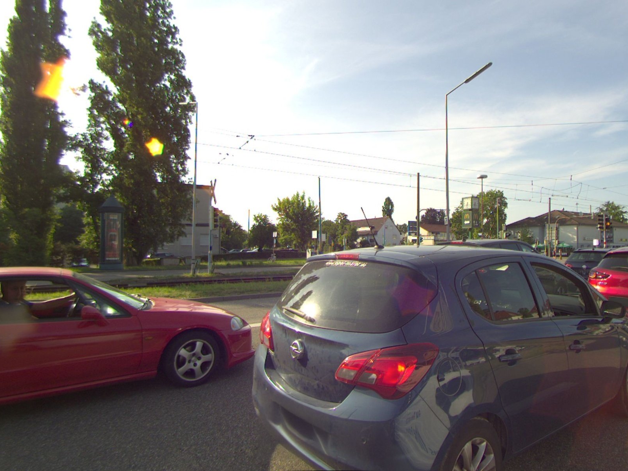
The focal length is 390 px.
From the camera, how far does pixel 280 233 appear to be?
202ft

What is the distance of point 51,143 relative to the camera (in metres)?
36.3

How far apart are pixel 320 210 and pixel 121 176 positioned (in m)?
31.6

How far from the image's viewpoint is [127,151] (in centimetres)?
3470

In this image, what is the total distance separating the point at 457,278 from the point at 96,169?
1586 inches

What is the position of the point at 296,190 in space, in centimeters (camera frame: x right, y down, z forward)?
(-266, -692, 6284)

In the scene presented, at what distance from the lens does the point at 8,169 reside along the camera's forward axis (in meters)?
35.5

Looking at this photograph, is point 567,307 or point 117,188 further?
point 117,188

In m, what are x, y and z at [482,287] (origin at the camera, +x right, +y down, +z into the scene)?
(0.98, 0.29, 2.18)

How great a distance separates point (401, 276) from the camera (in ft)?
6.98

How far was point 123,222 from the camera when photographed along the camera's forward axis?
1401 inches

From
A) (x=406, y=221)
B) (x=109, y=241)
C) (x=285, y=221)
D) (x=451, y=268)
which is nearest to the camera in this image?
(x=451, y=268)

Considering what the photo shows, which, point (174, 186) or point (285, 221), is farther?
point (285, 221)

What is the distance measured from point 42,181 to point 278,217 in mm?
33072

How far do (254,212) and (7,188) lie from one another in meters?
28.1

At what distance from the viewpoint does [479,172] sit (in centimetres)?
5482

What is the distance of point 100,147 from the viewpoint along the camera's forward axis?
38.2 m

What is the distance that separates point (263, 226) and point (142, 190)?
24391 millimetres

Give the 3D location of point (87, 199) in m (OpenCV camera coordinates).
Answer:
(-18.95, -2.90, 33.62)

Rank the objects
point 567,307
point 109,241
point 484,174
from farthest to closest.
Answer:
1. point 484,174
2. point 109,241
3. point 567,307

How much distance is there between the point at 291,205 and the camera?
196 ft

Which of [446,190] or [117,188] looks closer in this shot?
[446,190]

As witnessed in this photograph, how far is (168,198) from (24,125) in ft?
42.2
